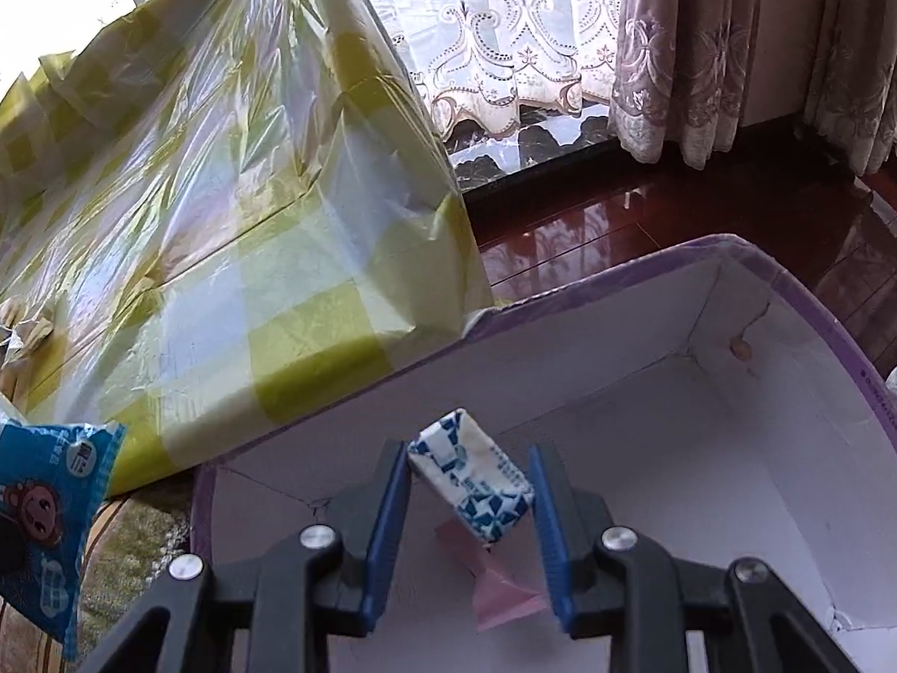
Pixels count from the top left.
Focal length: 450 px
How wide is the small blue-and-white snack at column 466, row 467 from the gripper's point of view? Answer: roughly 1.9 cm
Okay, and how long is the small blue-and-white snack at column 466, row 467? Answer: I'd say 3.4 cm.
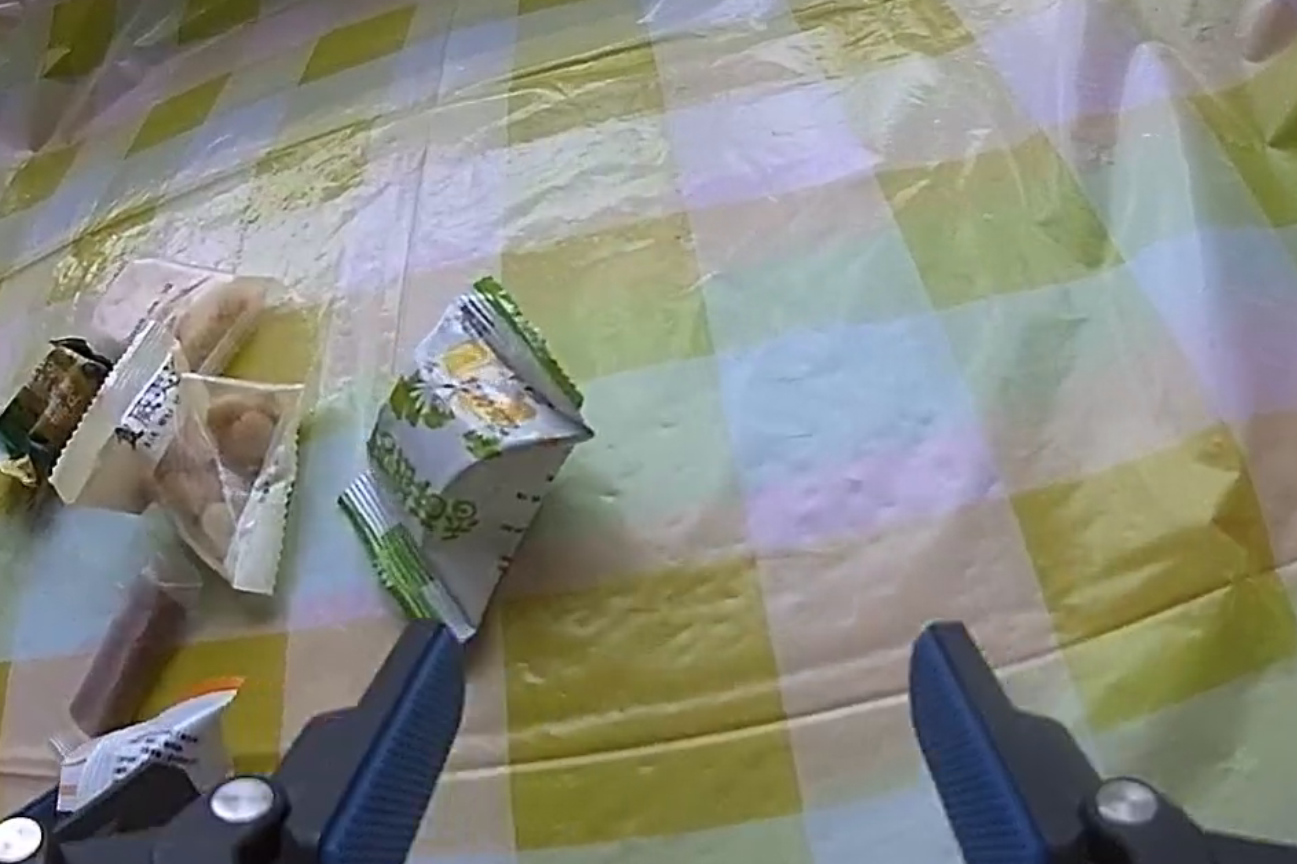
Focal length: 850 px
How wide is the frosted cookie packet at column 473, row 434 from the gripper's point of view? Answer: roughly 4.1 cm
